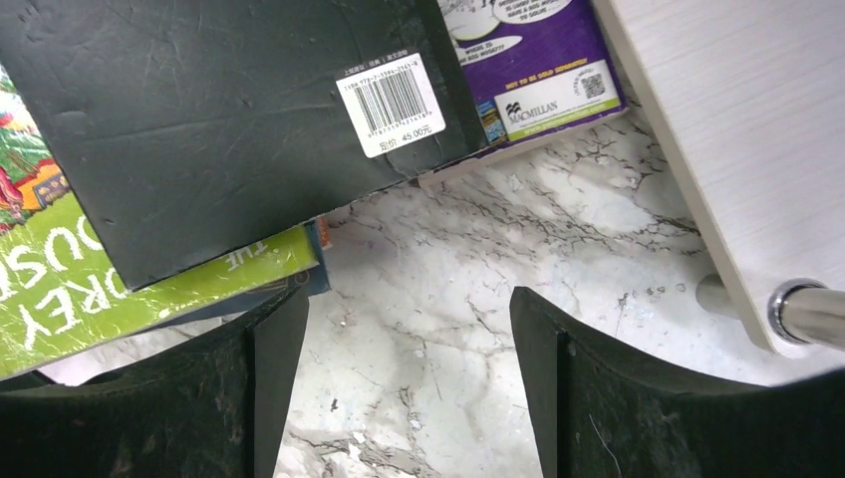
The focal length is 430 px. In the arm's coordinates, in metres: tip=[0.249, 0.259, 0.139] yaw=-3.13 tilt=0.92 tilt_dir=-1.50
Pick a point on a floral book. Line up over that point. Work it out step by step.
Floral book: pixel (69, 306)
Going straight down, the gripper lands at: (427, 278)
Offset right in the picture ≈ -0.134 m
Offset up in the picture ≈ -0.005 m
Picture right, in the arm's axes = (cos(yaw), sin(yaw)) = (cos(-3.13), sin(-3.13)) = (-1.000, -0.012)
Picture up, in the arm's axes = (-sin(yaw), cos(yaw)) = (0.012, -1.000)
Move = offset right · picture right + offset up · picture up = -0.134 · (-1.000, -0.012) + (-0.005) · (0.012, -1.000) = (0.134, 0.007) m
New position = tip + move = (0.249, 0.259) + (0.134, 0.007) = (0.383, 0.266) m
Distance to move = √(0.134² + 0.007²) = 0.134 m
Lined up before moving (within 0.02 m)? 0.134 ≥ 0.02, so no
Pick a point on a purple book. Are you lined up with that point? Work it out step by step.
Purple book: pixel (529, 42)
Going straight down, the gripper lands at: (427, 278)
Offset right in the picture ≈ 0.062 m
Offset up in the picture ≈ 0.137 m
Picture right, in the arm's axes = (cos(yaw), sin(yaw)) = (cos(-3.13), sin(-3.13)) = (-1.000, -0.012)
Picture up, in the arm's axes = (-sin(yaw), cos(yaw)) = (0.012, -1.000)
Move = offset right · picture right + offset up · picture up = 0.062 · (-1.000, -0.012) + 0.137 · (0.012, -1.000) = (-0.060, -0.138) m
New position = tip + move = (0.249, 0.259) + (-0.060, -0.138) = (0.189, 0.121) m
Distance to move = √((-0.060)² + (-0.138)²) = 0.150 m
Lined up (within 0.02 m)? 0.150 ≥ 0.02, so no
